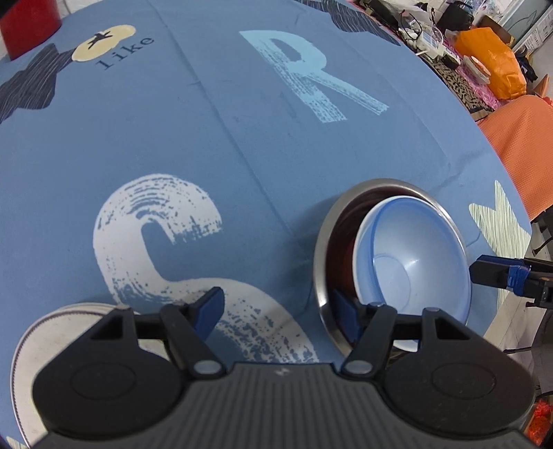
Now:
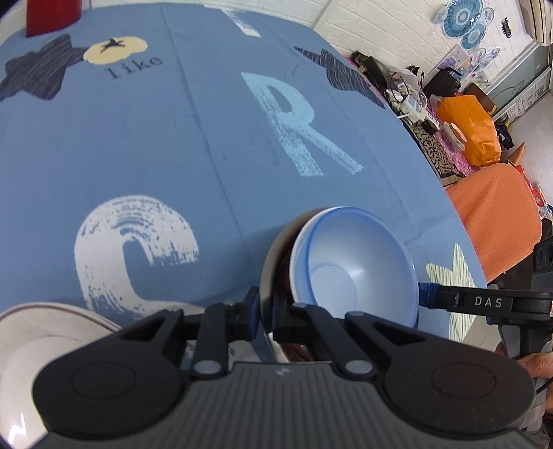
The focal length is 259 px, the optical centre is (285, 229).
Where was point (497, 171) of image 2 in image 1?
[526, 103]
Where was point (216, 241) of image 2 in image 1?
[239, 206]
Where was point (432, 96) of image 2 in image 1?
[447, 31]
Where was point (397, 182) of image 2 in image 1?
[427, 119]
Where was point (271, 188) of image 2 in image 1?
[292, 141]
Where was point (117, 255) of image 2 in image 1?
[137, 240]
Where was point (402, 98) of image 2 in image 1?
[416, 36]
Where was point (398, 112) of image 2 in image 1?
[415, 49]
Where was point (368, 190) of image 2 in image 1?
[398, 130]
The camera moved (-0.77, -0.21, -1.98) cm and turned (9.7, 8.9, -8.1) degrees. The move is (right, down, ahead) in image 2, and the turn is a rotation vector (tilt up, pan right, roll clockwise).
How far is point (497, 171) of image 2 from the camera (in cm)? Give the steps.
Same point in image 1: (526, 103)
Lens distortion: too large to triangulate
Depth ~ 67.5 cm
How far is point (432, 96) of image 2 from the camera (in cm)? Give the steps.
Same point in image 1: (447, 31)
Lens distortion: too large to triangulate
Depth ~ 108.1 cm
